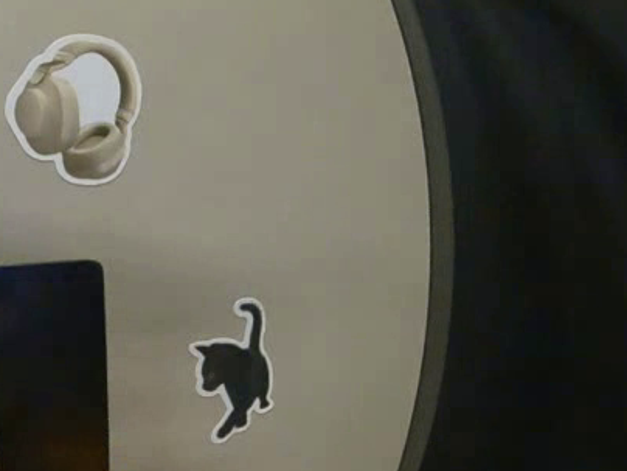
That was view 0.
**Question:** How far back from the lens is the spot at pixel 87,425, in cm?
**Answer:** 9.9 centimetres

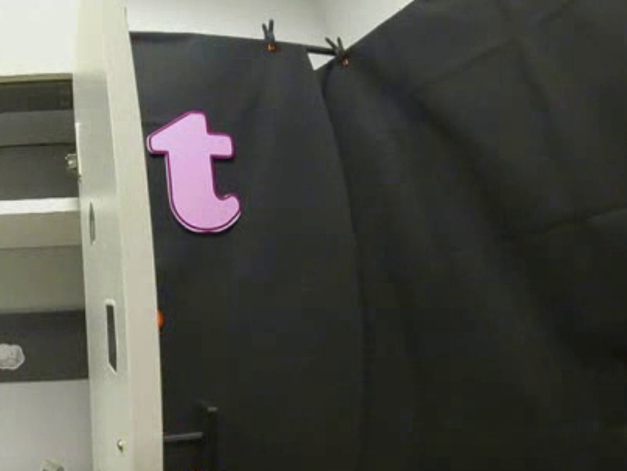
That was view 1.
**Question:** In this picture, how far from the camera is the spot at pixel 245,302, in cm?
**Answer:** 43.4 centimetres

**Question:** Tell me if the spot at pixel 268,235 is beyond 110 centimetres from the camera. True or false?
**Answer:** false

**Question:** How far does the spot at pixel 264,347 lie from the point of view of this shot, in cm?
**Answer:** 43.5 centimetres

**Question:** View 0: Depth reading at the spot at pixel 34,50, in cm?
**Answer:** 11.3 centimetres

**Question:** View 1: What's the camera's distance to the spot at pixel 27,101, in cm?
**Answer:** 21.2 centimetres

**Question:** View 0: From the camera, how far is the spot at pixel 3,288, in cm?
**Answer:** 9.0 centimetres

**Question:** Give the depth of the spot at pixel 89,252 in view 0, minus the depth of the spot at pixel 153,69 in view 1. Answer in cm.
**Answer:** -30.3 centimetres

